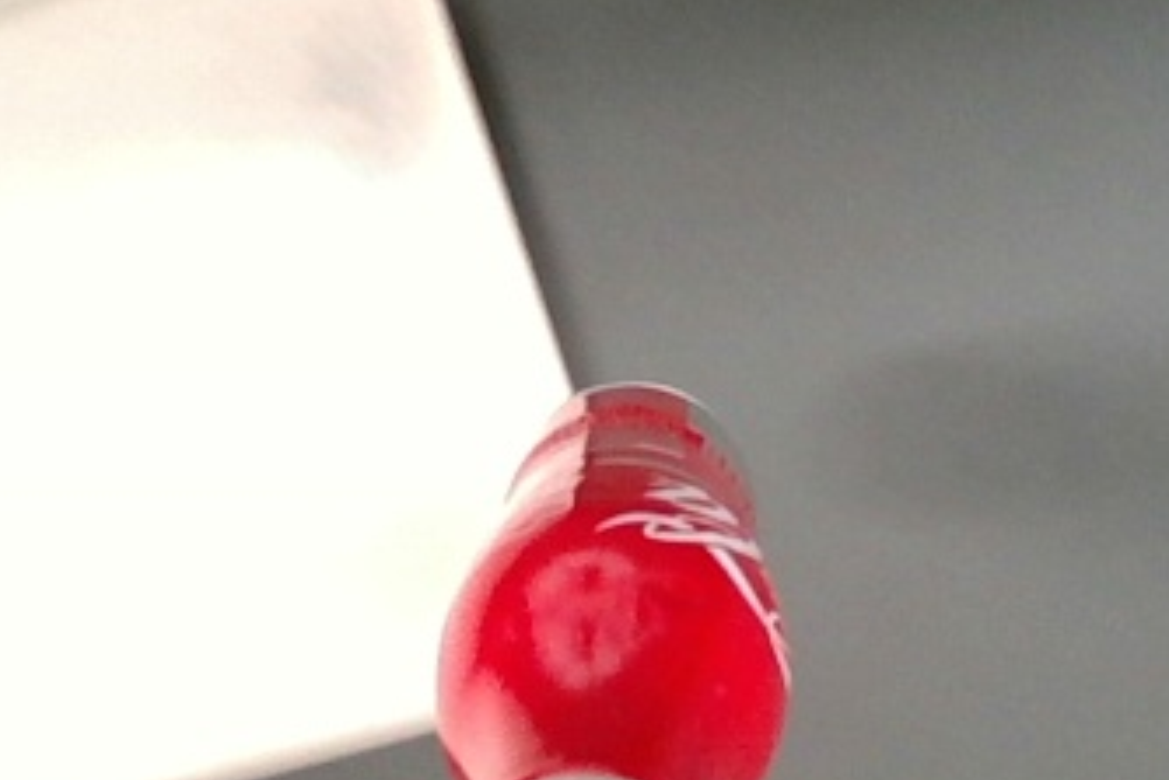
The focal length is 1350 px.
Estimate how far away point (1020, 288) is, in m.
0.42
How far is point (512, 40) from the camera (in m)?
0.41
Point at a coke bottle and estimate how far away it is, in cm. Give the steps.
Position in the image: (617, 676)
Endpoints: (451, 755), (769, 763)
Apparent size = sqrt((769 - 451)^2 + (763 - 755)^2) = 318 px
Physical size ≈ 3.9 cm
Depth = focal length * physical size / apparent size = 1350 * 3.9 / 318 = 16.6 cm
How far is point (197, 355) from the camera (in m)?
0.43
